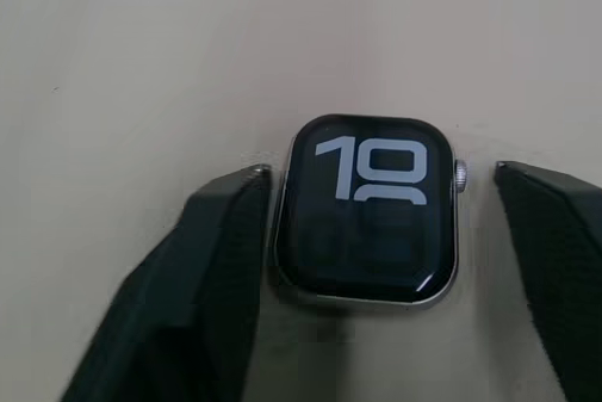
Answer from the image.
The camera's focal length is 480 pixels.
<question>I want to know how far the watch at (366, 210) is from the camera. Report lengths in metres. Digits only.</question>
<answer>0.094</answer>
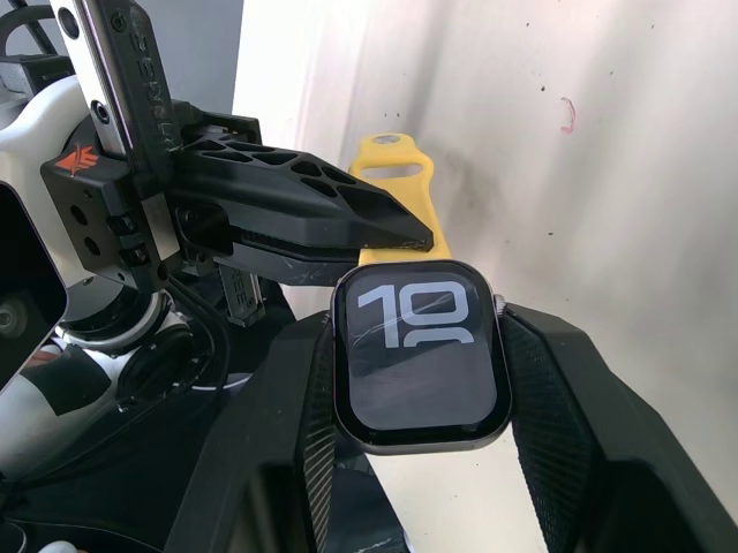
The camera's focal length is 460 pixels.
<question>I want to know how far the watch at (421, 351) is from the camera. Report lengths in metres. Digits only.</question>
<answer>0.092</answer>
